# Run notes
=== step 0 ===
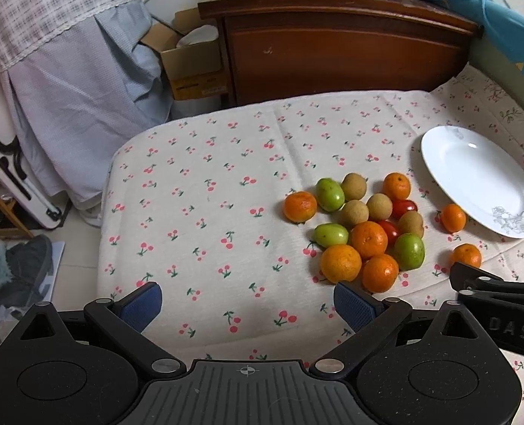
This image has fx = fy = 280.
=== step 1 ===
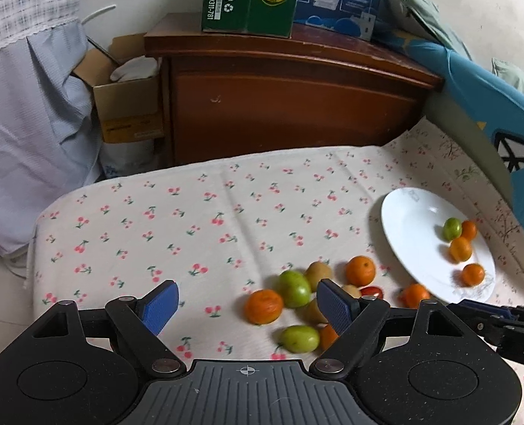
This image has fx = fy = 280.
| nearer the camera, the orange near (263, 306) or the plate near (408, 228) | The orange. |
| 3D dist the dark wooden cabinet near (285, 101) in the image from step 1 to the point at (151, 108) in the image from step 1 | 26 centimetres. |
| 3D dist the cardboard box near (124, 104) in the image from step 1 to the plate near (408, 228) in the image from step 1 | 52 centimetres. |
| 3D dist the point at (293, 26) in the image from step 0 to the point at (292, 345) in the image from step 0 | 42 centimetres. |
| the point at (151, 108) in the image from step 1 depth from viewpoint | 47 centimetres. |
